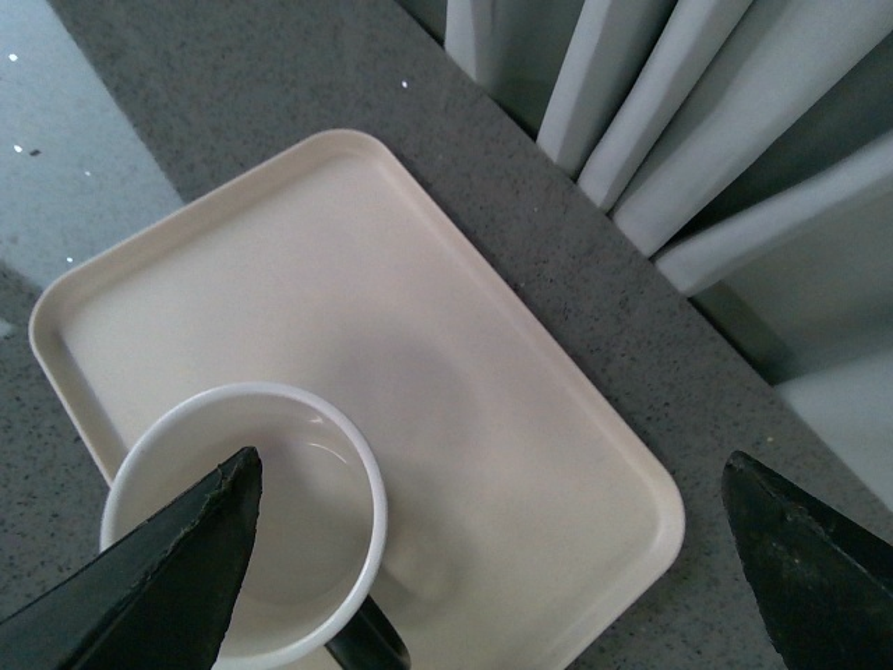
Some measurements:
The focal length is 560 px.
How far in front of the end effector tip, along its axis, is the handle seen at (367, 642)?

3.8 cm.

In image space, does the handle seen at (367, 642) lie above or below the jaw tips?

Below.

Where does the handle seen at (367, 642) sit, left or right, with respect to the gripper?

Left.

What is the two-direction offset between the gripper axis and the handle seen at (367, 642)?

Left 3.6 cm; down 11.8 cm.

